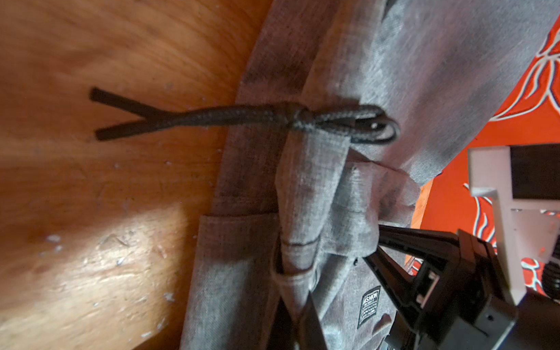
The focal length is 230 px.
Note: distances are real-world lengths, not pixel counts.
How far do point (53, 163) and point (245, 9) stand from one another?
9.2 cm

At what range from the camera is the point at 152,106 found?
0.091 meters

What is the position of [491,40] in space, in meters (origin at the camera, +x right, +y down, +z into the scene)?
(0.144, -0.085, 0.146)

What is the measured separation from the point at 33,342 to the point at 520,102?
820 mm

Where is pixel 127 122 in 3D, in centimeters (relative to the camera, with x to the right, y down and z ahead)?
(-5.5, -1.8, 8.7)

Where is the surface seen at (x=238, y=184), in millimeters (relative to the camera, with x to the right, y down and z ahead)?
(-20, 4, 114)

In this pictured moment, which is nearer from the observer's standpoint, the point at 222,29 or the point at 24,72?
the point at 24,72

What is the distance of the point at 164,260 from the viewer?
0.113m

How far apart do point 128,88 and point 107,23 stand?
0.019m

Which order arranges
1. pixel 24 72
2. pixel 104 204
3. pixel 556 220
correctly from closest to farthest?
pixel 24 72 → pixel 104 204 → pixel 556 220

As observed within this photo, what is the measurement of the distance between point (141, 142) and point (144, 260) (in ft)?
0.164

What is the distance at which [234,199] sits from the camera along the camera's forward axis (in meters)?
0.115

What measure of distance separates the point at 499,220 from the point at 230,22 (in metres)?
0.202

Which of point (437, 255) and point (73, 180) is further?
point (437, 255)

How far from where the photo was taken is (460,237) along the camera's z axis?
7.09 inches

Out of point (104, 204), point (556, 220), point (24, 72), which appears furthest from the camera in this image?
point (556, 220)

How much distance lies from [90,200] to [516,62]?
284 mm

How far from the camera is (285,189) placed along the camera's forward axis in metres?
0.086

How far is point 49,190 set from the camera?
0.258ft

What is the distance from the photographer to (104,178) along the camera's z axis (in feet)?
0.288

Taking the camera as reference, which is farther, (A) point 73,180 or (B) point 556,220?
(B) point 556,220

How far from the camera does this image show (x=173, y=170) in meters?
0.104

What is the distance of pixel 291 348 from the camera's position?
2.72 inches
